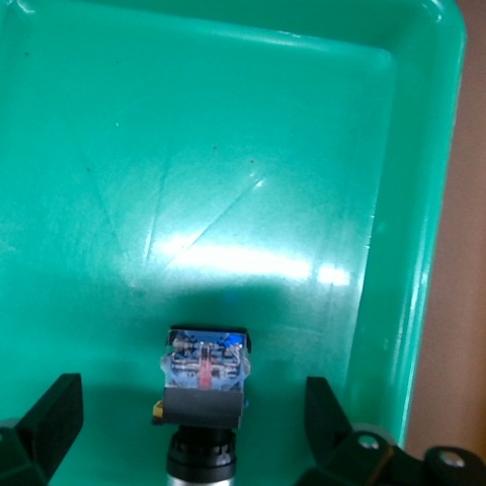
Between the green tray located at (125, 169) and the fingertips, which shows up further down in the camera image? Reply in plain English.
The fingertips are further down in the camera image.
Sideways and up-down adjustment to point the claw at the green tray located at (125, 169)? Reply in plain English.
That's 3.9 centimetres to the left and 9.3 centimetres up.
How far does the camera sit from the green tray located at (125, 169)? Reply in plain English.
The camera is 20.1 centimetres from the green tray located at (125, 169).
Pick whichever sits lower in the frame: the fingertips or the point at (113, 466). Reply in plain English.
The point at (113, 466) is lower in the frame.
